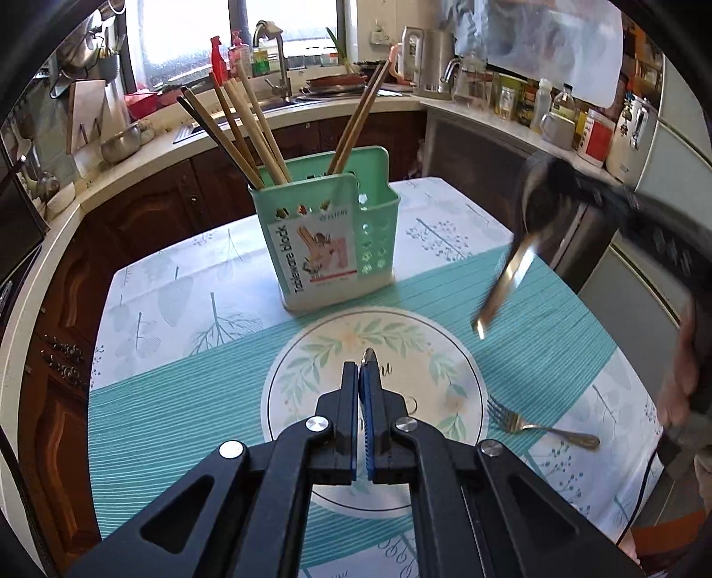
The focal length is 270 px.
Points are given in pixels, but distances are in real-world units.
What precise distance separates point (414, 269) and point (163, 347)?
335 millimetres

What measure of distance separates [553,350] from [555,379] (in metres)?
0.040

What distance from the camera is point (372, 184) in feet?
0.890

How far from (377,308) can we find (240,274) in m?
0.190

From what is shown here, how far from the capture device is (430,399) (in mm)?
238

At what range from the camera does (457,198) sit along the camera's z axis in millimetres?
477

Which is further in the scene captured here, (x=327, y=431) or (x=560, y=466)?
(x=560, y=466)

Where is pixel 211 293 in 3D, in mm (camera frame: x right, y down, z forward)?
(-189, -11, 331)

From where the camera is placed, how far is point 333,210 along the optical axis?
226 mm

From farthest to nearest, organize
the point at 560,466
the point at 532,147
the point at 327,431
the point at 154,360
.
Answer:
1. the point at 532,147
2. the point at 154,360
3. the point at 560,466
4. the point at 327,431

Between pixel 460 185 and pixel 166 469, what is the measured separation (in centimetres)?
98.7

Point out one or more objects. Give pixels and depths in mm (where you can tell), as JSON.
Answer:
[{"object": "kitchen counter", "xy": [178, 142], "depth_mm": 561}, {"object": "floral plate", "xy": [312, 356], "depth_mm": 272}, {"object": "fork", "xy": [534, 427], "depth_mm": 206}, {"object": "mint-green utensil holder", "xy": [329, 240], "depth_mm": 246}, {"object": "kettle", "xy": [434, 58]}]

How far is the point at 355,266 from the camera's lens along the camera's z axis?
281 millimetres

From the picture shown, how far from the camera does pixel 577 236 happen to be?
0.497 meters

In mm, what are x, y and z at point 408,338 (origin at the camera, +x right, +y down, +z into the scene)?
(58, 38, 283)

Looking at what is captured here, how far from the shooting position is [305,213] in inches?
8.64

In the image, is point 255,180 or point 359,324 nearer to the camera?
point 255,180

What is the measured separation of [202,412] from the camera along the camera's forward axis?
0.750 ft
